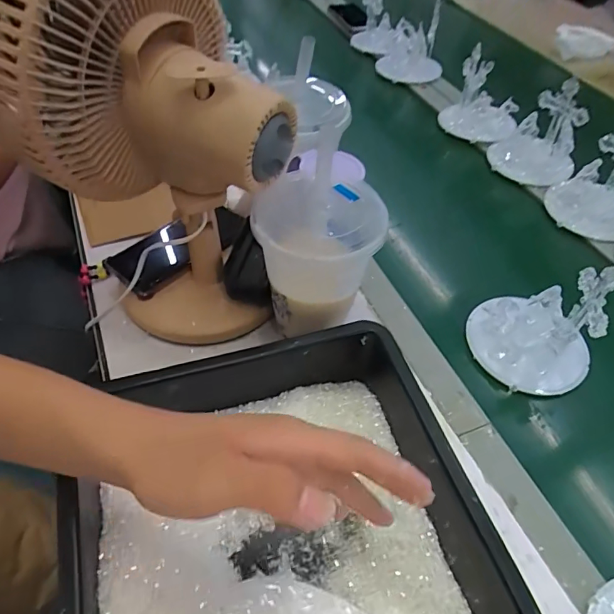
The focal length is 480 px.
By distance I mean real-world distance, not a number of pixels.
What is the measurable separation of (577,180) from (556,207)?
2.14 inches

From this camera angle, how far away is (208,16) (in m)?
0.419

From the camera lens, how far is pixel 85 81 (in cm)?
33.2

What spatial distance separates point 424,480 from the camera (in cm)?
26.4

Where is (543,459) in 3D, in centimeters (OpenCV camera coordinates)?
(43.3, 27.8, 87.2)

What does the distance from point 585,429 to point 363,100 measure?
78.1 cm

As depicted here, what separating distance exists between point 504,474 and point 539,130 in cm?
57.3

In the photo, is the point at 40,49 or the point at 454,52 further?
the point at 454,52

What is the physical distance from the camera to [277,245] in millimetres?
379

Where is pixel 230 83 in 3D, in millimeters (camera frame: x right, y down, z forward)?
(-55, -162, 345)

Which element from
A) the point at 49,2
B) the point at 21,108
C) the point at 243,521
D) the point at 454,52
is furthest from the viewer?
the point at 454,52

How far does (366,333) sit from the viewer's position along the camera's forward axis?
0.420m

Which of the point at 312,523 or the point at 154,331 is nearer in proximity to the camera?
the point at 312,523

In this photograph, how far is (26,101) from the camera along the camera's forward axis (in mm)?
325

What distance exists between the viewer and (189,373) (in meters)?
0.384

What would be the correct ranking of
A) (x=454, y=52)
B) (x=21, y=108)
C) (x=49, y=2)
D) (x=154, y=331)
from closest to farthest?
(x=49, y=2), (x=21, y=108), (x=154, y=331), (x=454, y=52)

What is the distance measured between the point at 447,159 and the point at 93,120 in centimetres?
66.3

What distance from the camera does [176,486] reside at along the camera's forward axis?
0.212 meters

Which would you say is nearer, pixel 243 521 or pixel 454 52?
pixel 243 521

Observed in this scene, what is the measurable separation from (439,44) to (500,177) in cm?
73.5

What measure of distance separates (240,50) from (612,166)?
1.929 ft

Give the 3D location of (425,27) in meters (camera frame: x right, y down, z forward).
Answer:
(0.218, -0.514, 0.880)

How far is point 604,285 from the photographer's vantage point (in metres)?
0.451
